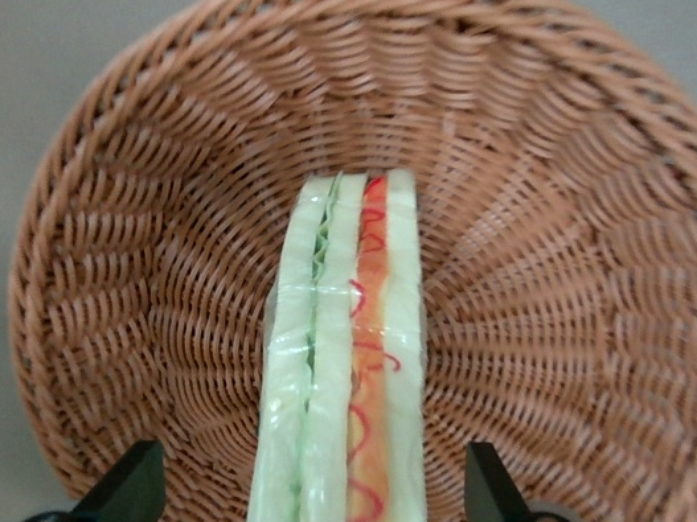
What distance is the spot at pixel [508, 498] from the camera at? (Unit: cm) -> Somewhere near 11.3 cm.
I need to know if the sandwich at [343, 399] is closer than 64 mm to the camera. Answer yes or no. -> No
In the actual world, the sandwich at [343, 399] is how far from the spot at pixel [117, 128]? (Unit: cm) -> Best guess: 12.8 cm.
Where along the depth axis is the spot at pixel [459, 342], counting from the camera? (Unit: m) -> 0.235 m or so.
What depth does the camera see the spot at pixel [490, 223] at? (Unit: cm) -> The depth is 22.3 cm.
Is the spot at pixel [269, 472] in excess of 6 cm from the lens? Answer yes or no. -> Yes
